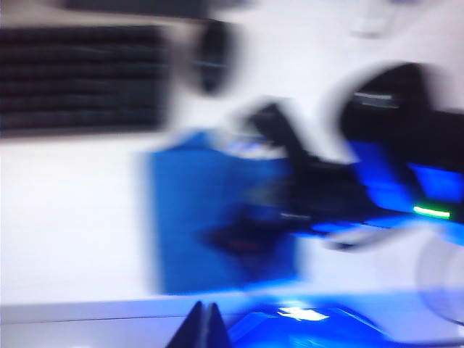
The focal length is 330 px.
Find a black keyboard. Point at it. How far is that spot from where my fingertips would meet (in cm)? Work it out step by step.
Where the fingertips would meet: at (206, 306), depth ≈ 9.5 cm
Black keyboard: at (80, 79), depth ≈ 40.3 cm
Ahead = object depth - fingertip depth = 40.3 - 9.5 = 30.8 cm
Right of the fingertips ≈ -18.3 cm
Down from the fingertips ≈ -15.4 cm
Straight-line distance = √(ahead² + right² + down²) = √(30.8² + (-18.3)² + (-15.4)²) = 39.0 cm
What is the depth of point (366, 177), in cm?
21.0
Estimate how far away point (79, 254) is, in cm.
38.7
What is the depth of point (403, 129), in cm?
17.7
